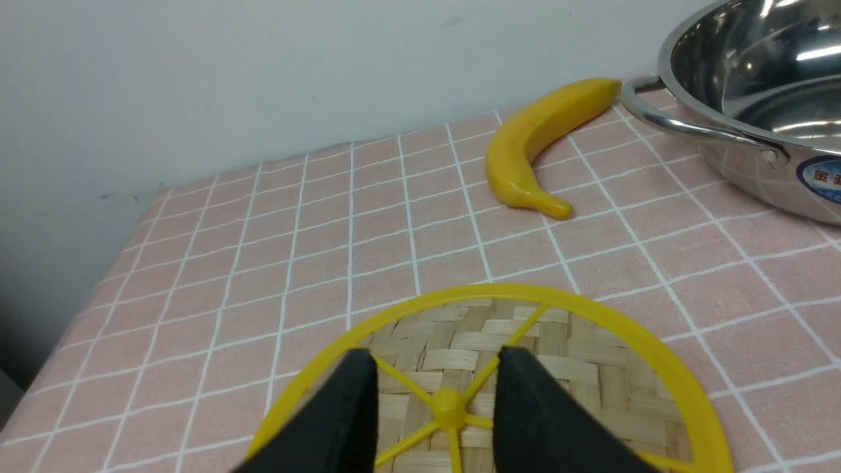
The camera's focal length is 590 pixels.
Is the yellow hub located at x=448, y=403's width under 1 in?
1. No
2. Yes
2
